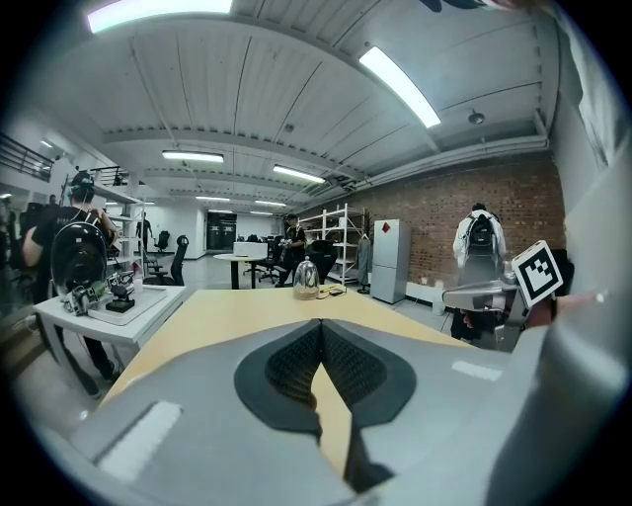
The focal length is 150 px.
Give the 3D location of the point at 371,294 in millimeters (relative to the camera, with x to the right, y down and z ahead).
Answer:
(1040, 885, 2755)

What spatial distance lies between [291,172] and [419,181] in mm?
2563

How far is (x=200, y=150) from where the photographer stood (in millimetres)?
2203

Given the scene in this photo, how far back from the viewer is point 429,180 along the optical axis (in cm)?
228.6

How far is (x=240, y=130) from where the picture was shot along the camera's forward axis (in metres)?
1.918

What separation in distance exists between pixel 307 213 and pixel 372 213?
3.109m

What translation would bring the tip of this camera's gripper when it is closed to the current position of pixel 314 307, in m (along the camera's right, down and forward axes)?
(-0.028, 0.238, 0.594)

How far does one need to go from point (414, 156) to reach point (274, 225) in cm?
523.5

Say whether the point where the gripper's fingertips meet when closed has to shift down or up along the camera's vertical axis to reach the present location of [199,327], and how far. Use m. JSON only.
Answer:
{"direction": "down", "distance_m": 0.234}

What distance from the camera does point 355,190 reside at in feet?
12.132

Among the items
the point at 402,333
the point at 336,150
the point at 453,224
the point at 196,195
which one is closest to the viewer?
the point at 402,333

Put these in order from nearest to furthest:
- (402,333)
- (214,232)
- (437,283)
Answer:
(402,333)
(437,283)
(214,232)

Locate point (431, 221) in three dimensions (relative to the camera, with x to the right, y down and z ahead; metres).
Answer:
(2.047, -0.491, 2.319)

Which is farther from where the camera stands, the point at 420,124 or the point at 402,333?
the point at 420,124

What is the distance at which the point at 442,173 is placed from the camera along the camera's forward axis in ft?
6.696

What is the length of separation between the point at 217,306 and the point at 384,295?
8.580ft

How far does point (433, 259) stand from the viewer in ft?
7.541

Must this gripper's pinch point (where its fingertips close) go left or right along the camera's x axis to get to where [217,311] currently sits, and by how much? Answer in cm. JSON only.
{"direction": "left", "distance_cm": 45.5}

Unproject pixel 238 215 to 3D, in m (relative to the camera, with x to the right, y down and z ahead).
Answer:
(-3.102, -1.276, 5.305)

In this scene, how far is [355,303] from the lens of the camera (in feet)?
2.514

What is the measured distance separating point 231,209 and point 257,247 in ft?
11.702

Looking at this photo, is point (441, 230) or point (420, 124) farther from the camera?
point (441, 230)

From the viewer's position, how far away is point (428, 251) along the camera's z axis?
2.377m

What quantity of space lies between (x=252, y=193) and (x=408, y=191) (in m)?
4.979

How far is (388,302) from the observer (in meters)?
2.514

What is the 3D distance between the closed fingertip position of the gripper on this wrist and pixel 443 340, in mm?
583

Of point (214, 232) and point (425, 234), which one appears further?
point (214, 232)
